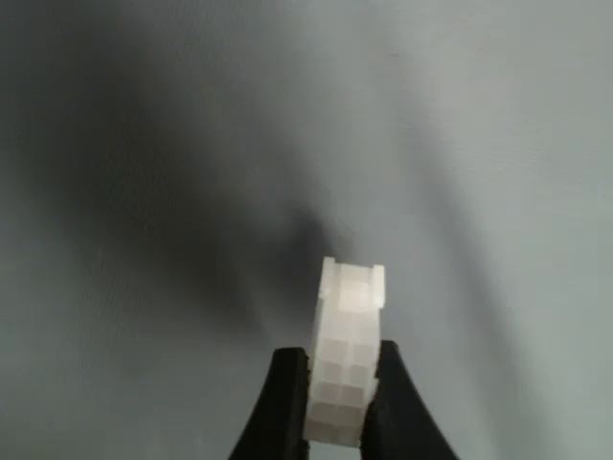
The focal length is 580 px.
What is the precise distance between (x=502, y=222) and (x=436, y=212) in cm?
1.6

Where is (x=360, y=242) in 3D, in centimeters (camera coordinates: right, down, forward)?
(1.3, 0.3, 13.8)

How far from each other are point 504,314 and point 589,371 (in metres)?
0.03

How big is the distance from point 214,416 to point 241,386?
0.50 inches

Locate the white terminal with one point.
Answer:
[347,336]

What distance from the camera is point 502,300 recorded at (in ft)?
0.47

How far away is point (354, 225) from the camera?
13.6 centimetres

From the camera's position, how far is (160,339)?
0.489 ft

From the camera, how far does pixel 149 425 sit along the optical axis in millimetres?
159

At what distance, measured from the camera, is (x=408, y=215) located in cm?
13.5

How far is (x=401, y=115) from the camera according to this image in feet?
0.41

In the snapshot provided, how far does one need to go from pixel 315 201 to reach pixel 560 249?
60 mm

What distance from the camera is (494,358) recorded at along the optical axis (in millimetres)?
151

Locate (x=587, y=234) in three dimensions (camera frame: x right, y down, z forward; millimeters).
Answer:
(66, 1, 137)

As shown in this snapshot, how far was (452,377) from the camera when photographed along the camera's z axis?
0.15 m
